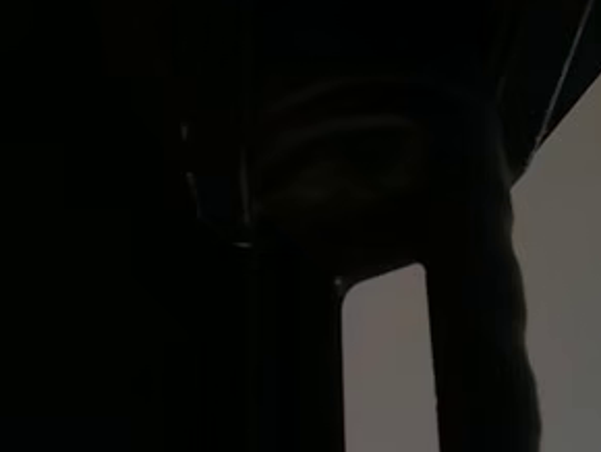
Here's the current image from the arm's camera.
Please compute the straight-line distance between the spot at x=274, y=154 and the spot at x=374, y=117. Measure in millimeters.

9 millimeters

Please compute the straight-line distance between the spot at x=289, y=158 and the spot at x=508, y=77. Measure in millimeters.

20 millimeters

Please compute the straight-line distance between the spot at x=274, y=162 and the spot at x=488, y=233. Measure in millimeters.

20 millimeters

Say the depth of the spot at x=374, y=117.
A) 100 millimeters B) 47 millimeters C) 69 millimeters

C

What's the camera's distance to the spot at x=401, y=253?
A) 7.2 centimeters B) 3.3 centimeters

A

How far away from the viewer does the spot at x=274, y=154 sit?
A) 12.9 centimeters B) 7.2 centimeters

B

